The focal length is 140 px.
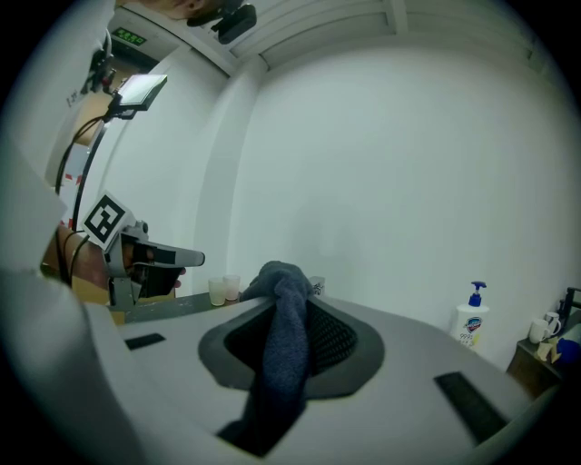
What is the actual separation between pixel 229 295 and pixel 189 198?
1.873 ft

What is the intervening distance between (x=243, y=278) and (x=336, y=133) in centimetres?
80.9

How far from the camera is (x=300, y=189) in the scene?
1.836 ft

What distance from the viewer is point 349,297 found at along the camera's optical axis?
1.351ft

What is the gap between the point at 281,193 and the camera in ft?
1.97

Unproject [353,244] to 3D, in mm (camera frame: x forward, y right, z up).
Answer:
(429, 205, -50)

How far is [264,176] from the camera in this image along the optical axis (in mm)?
668

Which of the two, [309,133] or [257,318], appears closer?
[257,318]

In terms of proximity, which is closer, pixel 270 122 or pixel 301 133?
pixel 301 133

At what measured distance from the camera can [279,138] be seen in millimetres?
657

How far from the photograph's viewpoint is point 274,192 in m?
0.62

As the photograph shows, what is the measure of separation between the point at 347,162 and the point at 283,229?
1.213 ft

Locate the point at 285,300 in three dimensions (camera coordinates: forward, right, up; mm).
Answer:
(90, -4, -49)

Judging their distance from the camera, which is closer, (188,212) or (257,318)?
(257,318)

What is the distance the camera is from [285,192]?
59.2 cm

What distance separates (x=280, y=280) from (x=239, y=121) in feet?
3.51

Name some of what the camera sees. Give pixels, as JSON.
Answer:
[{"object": "dark blue cloth", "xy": [282, 355]}]

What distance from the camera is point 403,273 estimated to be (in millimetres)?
339
